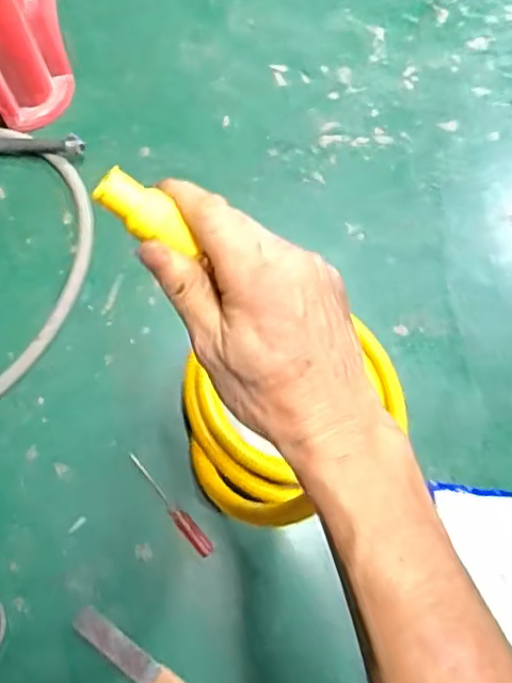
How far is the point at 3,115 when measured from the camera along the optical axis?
2.358ft

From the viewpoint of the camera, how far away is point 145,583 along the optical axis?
0.631m

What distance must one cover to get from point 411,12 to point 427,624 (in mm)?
836

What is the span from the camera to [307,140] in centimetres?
77.7

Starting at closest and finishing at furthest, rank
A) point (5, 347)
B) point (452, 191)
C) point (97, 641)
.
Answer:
1. point (97, 641)
2. point (5, 347)
3. point (452, 191)

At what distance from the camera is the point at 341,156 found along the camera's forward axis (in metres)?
0.774

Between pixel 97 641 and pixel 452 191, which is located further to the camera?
pixel 452 191

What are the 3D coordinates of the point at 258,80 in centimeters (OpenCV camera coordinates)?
(0.2, -35.7, 80.0)

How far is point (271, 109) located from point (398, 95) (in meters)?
0.169

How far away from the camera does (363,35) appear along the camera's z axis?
0.828 metres

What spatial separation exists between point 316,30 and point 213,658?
77.2cm

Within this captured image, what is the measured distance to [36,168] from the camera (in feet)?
2.400

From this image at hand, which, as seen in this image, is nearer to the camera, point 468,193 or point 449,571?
point 449,571

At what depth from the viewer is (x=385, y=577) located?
0.267 metres

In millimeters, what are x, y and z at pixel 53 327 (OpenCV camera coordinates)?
(-229, -20, 677)

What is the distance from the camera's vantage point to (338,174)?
2.514 ft

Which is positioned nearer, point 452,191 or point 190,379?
point 190,379

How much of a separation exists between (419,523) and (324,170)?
568mm

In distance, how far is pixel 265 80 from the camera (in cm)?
79.9

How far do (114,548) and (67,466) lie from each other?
9.5cm

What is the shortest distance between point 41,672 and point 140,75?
0.689m

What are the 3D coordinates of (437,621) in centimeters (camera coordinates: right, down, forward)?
(6.8, 10.4, 26.5)

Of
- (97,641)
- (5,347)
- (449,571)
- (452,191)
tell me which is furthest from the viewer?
(452,191)
